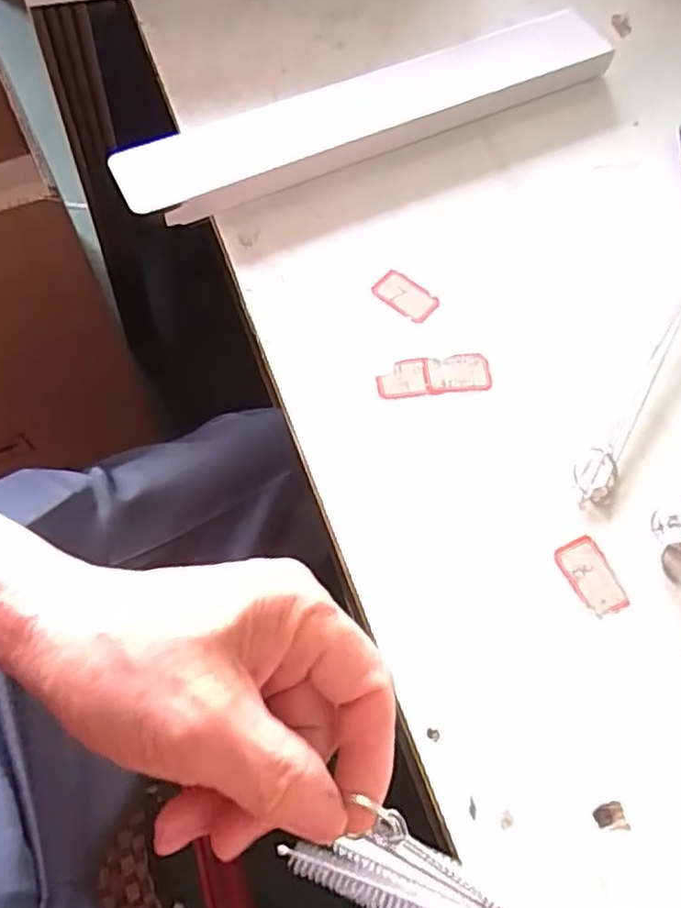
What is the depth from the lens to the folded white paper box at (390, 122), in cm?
42.8
